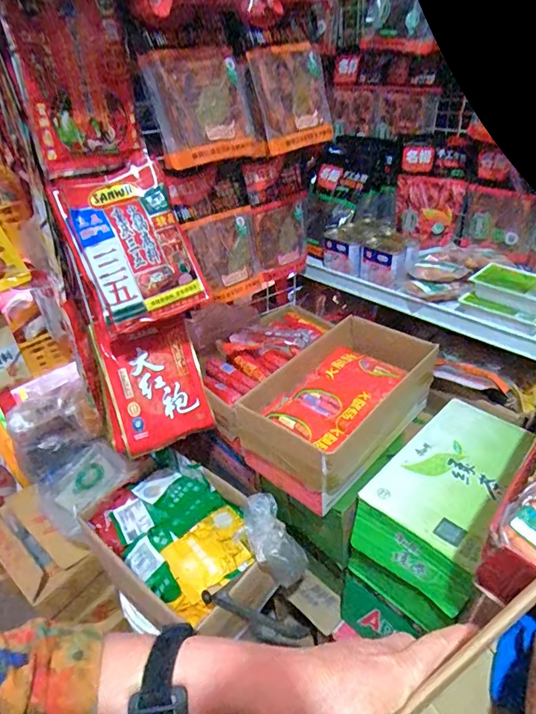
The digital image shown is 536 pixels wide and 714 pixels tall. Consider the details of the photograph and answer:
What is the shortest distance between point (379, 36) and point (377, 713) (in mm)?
1181

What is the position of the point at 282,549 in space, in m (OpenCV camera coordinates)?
(0.026, 0.351, 0.802)

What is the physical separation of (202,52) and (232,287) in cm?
36.9

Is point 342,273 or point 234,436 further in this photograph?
point 342,273

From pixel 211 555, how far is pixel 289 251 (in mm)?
647

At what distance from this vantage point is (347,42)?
1.05m

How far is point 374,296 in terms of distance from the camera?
100.1cm

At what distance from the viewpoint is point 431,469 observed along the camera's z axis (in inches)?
30.01

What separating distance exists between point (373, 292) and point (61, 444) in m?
0.86

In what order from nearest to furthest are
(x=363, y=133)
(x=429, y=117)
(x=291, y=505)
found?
(x=291, y=505) → (x=429, y=117) → (x=363, y=133)

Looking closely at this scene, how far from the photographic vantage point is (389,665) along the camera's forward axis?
0.28 meters

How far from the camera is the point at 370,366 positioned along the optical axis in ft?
2.82

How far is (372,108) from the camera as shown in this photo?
1.07 meters

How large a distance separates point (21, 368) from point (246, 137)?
791mm

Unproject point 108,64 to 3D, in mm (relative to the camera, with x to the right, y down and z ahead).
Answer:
(-223, -409, 623)

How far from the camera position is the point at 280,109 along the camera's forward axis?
0.77 m

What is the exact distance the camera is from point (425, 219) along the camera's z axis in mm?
1068

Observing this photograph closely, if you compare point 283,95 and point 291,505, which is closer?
point 283,95

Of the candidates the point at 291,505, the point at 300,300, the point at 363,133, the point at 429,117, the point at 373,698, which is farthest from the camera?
the point at 300,300

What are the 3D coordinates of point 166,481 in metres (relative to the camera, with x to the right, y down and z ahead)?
(-0.226, 0.277, 0.975)

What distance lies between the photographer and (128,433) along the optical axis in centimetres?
79.5

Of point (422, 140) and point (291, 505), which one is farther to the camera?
point (422, 140)

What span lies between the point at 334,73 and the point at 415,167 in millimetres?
320
